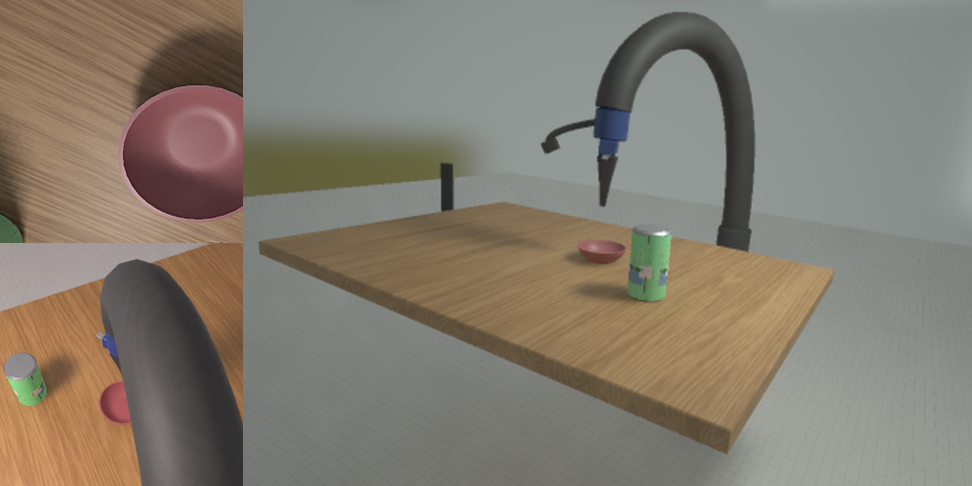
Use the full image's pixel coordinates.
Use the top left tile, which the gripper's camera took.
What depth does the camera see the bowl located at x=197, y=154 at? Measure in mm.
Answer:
238 millimetres
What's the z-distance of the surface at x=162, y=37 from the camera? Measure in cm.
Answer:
21.4 centimetres
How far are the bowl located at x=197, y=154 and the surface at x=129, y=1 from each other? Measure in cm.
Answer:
11.4 centimetres
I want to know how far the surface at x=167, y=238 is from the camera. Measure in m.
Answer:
0.282 metres
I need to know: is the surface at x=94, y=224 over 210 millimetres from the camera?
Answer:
yes
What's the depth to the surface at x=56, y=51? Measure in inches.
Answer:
9.2 inches
